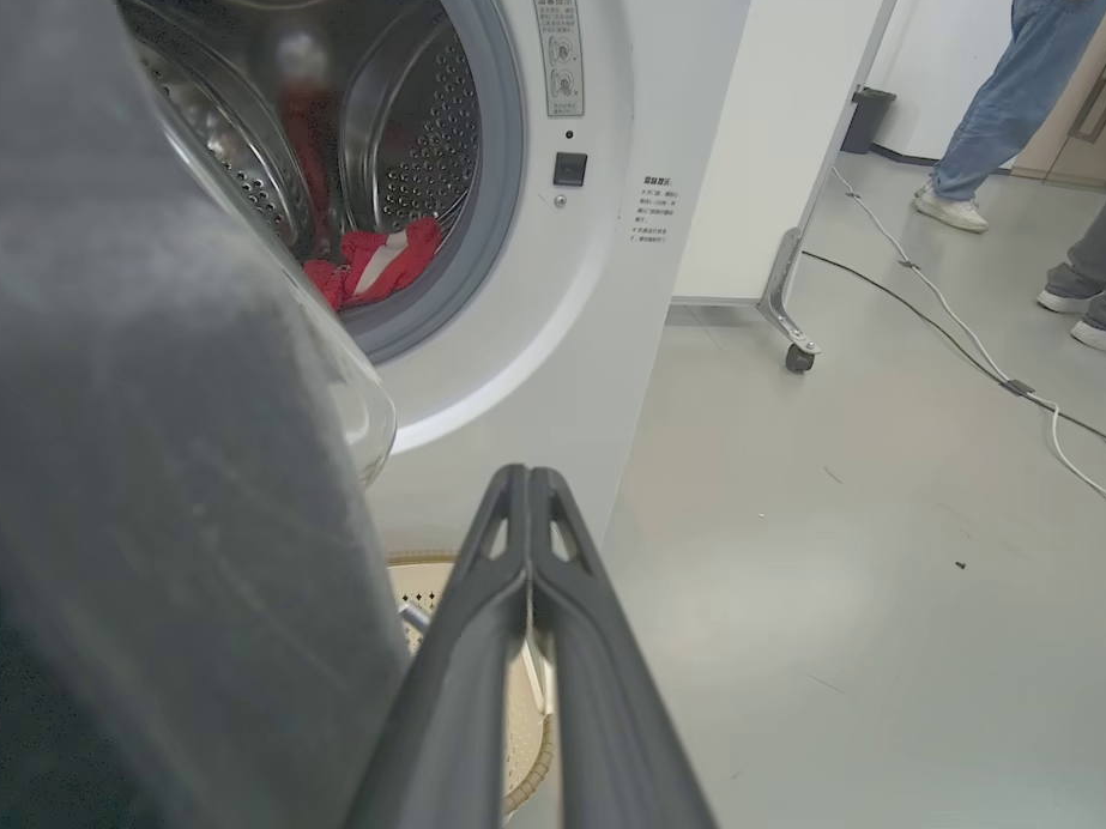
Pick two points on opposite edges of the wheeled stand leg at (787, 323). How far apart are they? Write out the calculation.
Physical size ≈ 23.2 cm
Edges: (776, 255), (796, 372)
Size in the image = √((796 − 776)² + (372 − 255)²) = 119 px
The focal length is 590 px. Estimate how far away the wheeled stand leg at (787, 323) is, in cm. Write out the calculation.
Distance from the camera = focal length × physical size ÷ size in the image = 590 × 23.2 ÷ 119 = 115.0 cm
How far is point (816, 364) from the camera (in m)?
1.13
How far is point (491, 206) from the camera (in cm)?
38.0
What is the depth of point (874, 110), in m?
2.56
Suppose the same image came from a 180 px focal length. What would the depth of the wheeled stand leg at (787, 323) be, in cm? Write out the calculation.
Distance from the camera = focal length × physical size ÷ size in the image = 180 × 23.2 ÷ 119 = 35.1 cm
